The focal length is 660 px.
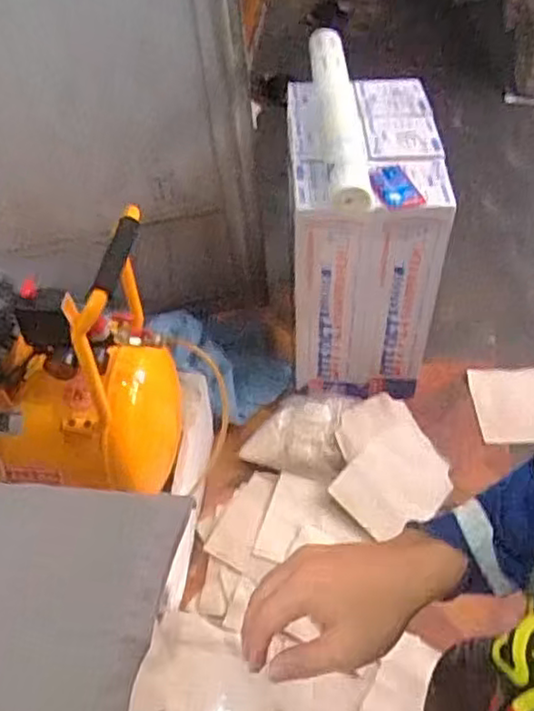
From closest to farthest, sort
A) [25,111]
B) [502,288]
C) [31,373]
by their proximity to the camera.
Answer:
[31,373] < [25,111] < [502,288]

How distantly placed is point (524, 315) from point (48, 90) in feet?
5.007

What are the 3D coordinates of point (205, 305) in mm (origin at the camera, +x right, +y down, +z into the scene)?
(-173, -144, 1885)

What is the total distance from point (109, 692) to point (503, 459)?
1394 mm

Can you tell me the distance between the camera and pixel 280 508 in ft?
4.928

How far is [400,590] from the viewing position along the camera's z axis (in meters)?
0.444

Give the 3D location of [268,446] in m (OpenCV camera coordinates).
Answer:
(0.005, 0.218, 1.610)

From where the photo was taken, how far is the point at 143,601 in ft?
1.777

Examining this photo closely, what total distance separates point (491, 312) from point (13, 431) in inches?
58.90

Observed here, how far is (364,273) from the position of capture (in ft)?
4.576

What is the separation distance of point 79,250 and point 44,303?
655 mm

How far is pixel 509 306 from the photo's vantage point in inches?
81.28

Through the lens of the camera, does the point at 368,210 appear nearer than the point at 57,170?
Yes

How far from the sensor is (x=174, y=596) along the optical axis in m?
1.425

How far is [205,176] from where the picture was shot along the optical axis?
5.195 ft

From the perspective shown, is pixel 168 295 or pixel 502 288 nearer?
pixel 168 295

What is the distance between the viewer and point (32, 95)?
1.359 meters

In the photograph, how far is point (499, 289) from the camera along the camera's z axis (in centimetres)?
206.2

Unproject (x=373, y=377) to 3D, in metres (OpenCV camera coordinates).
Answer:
(0.274, 0.055, 1.677)

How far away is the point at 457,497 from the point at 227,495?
560mm

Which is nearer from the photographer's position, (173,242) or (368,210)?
(368,210)

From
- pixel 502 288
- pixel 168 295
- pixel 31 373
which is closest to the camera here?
pixel 31 373

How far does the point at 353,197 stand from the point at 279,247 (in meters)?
0.649
